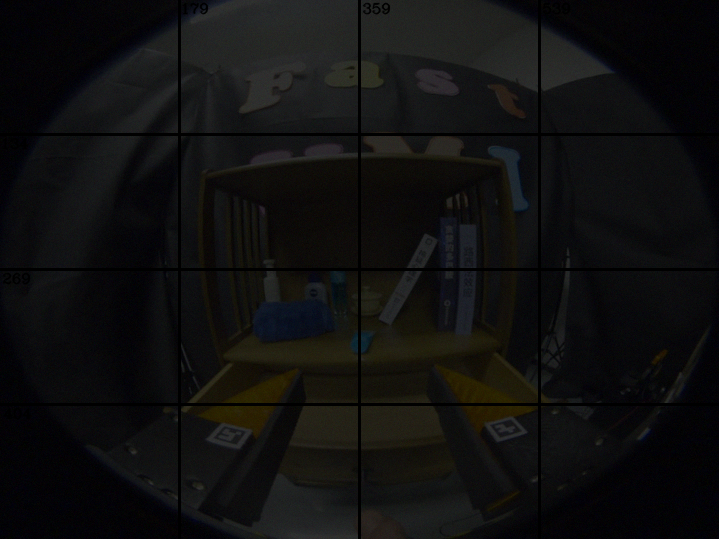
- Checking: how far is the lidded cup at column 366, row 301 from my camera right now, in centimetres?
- 62.8 centimeters
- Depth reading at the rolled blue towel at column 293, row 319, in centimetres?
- 48.6 centimeters
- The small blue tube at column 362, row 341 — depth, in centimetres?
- 42.1 centimeters
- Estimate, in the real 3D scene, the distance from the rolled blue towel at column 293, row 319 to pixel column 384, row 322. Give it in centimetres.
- 22.9 centimeters
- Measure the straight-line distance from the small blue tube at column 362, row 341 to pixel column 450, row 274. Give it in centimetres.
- 23.7 centimeters
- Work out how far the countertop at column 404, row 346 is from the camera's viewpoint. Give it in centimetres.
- 44.2 centimeters
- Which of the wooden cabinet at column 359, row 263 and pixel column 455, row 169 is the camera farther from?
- The wooden cabinet at column 359, row 263
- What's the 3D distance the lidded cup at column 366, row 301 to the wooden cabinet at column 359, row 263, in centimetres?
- 15.3 centimeters
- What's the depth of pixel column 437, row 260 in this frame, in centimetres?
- 53.3 centimeters
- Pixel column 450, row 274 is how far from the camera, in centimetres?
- 48.2 centimeters
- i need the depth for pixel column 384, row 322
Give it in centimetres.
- 59.3 centimeters
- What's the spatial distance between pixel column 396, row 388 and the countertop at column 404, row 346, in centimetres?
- 12.4 centimeters
